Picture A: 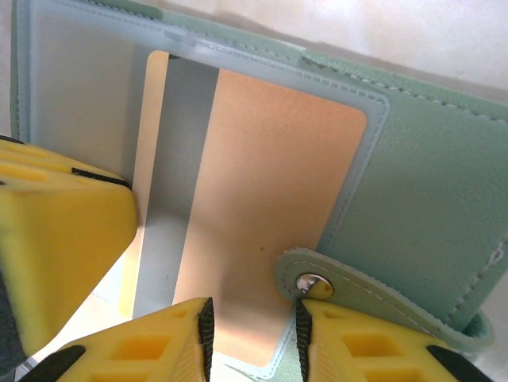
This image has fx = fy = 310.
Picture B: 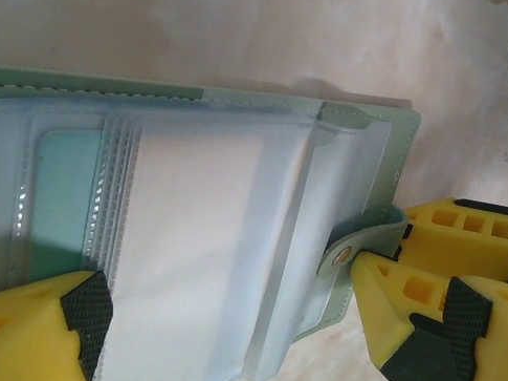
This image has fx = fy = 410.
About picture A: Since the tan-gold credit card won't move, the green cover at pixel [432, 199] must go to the left in the image to meet it.
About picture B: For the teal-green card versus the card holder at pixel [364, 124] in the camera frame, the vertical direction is down.
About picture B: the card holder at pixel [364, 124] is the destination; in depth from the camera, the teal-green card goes farther
